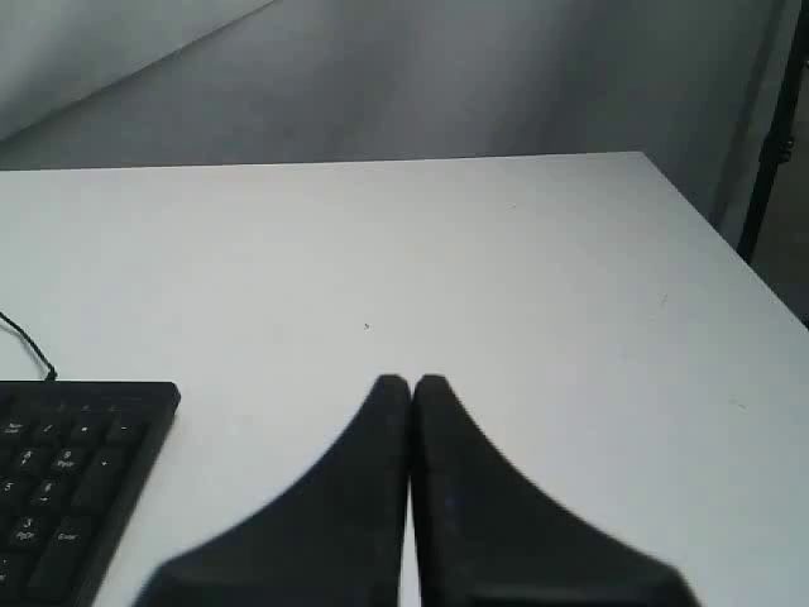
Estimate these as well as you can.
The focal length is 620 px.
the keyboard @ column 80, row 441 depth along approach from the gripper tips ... 17.4 cm
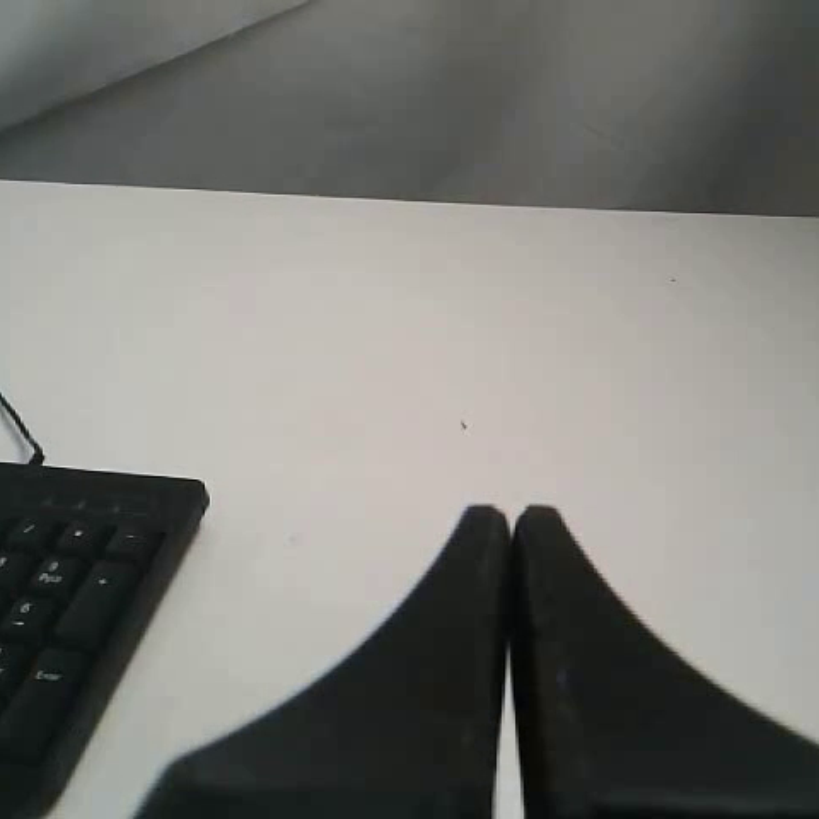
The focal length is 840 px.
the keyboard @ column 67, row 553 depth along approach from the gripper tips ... 17.9 cm
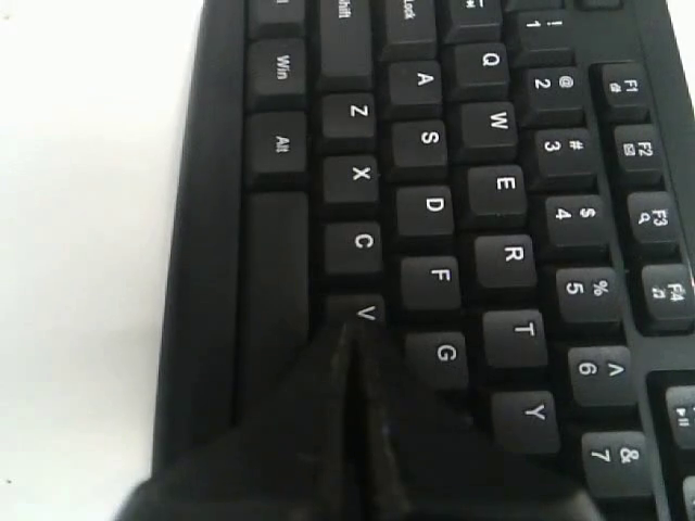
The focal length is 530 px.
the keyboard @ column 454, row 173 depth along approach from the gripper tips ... 4.1 cm
